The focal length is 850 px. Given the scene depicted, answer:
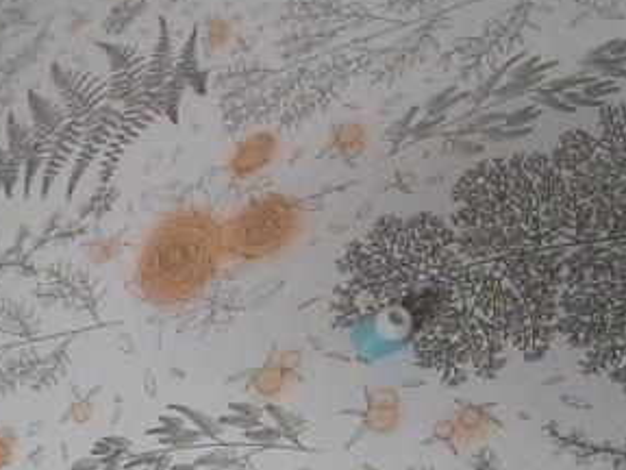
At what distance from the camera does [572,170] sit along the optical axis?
1.012ft

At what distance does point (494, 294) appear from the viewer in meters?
0.299

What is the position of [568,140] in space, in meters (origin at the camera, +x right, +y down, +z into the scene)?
(0.090, -0.033, 0.314)

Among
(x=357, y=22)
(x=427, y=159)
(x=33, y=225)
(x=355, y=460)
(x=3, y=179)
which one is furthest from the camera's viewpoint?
(x=3, y=179)

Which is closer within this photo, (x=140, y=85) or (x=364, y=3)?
(x=364, y=3)

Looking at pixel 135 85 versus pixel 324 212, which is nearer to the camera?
pixel 324 212

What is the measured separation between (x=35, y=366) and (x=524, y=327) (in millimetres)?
216

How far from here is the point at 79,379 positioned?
361mm

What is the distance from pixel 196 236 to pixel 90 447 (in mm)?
100

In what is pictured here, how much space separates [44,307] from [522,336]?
0.721 feet

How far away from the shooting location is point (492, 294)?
30.0 cm

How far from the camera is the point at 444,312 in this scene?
30.4 cm

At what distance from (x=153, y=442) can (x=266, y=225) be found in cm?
10.0

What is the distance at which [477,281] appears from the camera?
0.998 feet

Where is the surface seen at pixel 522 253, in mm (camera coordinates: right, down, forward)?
(71, 7, 302)

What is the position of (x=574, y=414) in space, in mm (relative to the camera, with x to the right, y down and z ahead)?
(80, 56, 270)

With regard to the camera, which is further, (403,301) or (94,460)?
(94,460)

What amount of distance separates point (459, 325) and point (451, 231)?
3.7 cm

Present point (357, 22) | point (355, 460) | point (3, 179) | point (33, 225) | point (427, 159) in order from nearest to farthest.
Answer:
point (355, 460)
point (427, 159)
point (357, 22)
point (33, 225)
point (3, 179)

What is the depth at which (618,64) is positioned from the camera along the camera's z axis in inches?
12.57

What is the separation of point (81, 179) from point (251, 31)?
111mm

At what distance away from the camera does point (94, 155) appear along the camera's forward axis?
0.423 m

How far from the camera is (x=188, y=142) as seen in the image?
1.303 feet
